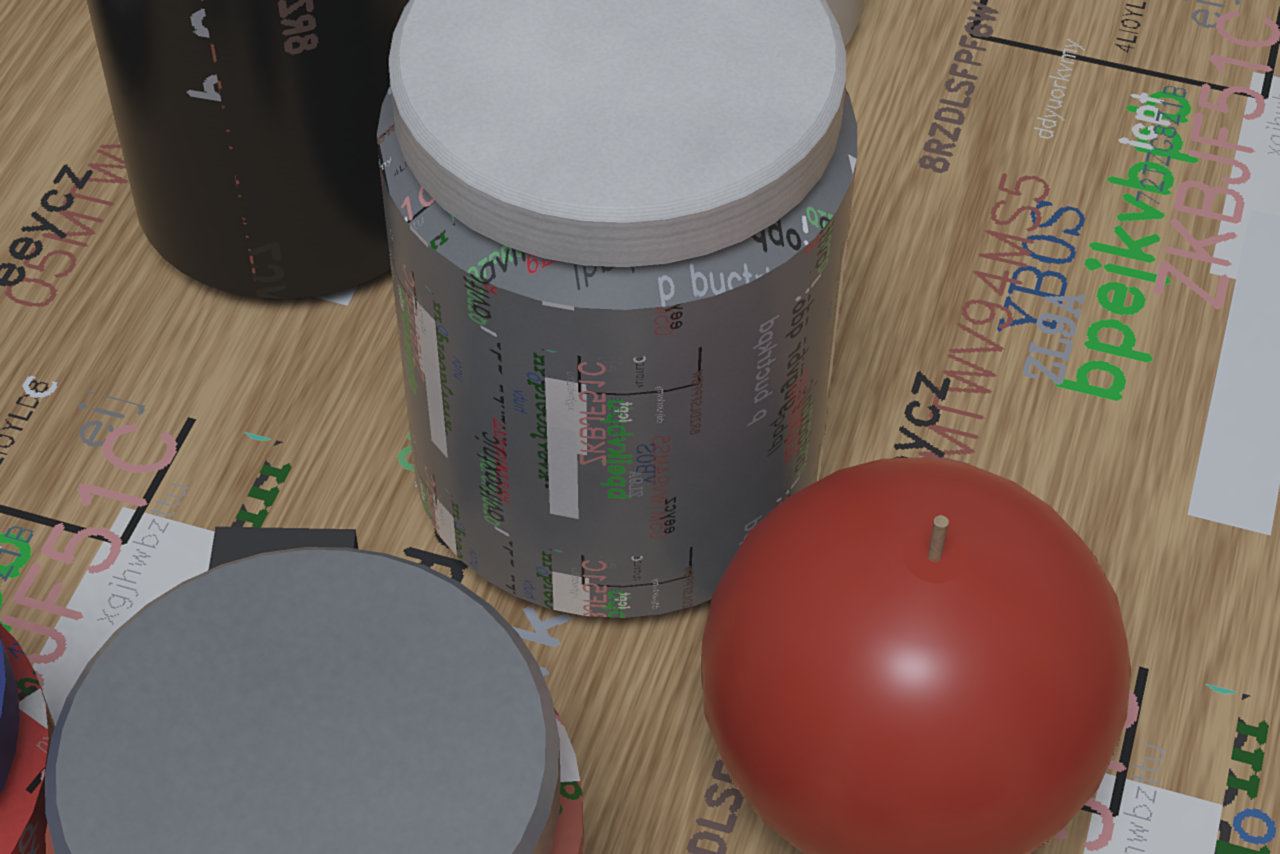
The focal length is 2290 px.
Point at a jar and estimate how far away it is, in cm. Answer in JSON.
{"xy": [615, 281], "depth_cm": 39.3}
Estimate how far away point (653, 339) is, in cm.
40.1
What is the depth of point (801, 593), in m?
0.399
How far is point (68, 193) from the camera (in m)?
0.550
